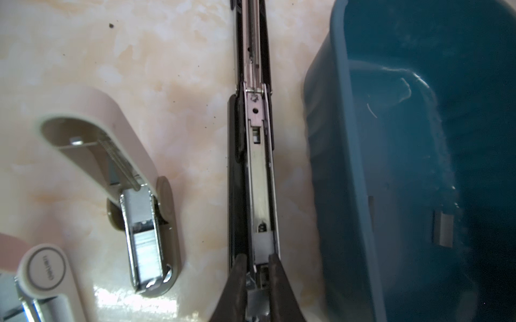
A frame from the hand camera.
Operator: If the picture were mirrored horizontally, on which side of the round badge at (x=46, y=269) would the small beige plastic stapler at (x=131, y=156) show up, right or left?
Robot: left
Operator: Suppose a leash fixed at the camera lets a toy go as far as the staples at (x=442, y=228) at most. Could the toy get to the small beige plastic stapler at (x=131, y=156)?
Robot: yes
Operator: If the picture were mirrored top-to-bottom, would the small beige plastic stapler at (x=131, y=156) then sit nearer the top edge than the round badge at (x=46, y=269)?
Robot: no
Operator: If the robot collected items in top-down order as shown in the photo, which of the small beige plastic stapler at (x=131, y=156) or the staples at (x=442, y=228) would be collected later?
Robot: the staples
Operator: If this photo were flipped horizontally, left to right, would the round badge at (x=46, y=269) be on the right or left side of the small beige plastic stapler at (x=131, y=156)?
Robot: right
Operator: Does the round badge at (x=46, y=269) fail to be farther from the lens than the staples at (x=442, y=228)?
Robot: yes
